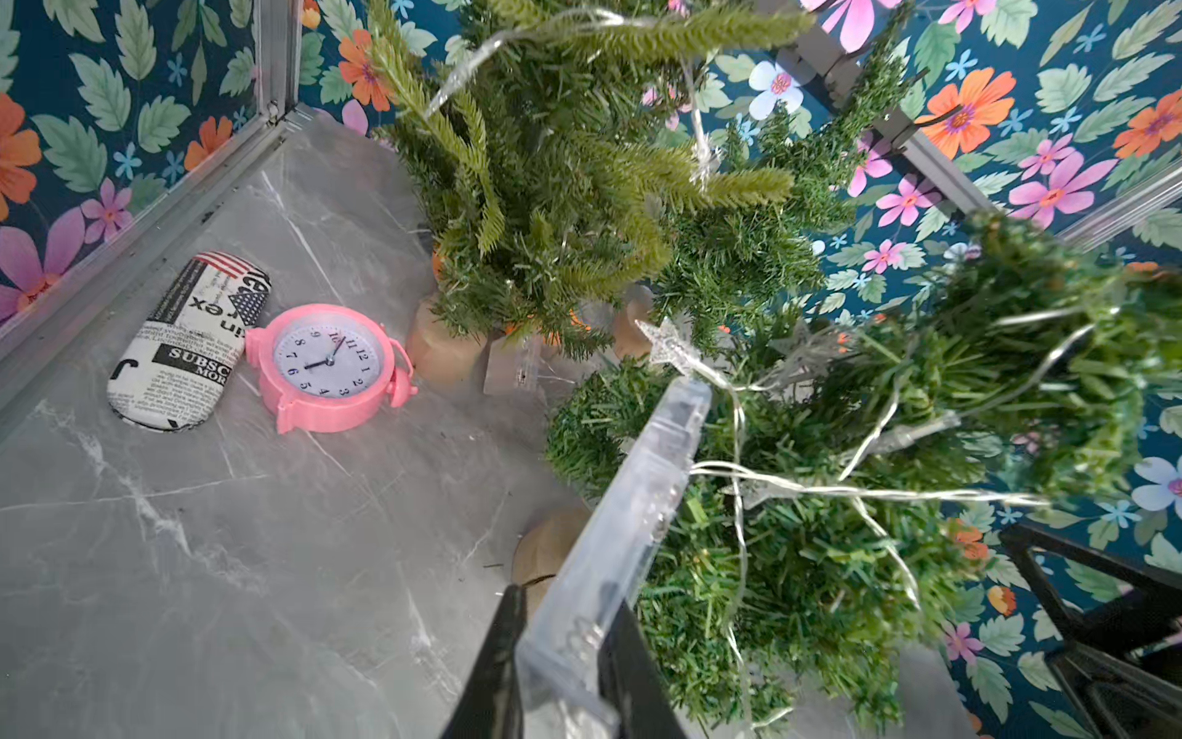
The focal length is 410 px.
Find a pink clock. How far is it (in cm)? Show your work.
Location: (322, 355)
Opposite edges: (308, 305), (353, 427)
Size in the image = sqrt((353 - 308)^2 + (427 - 305)^2) = 130 px
Actual size ≈ 11.3 cm
Distance from the camera = focal length * actual size / size in the image = 410 * 11.3 / 130 = 35.6 cm
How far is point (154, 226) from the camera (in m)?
0.408
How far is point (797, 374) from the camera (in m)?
0.180
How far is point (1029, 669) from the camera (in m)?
0.622
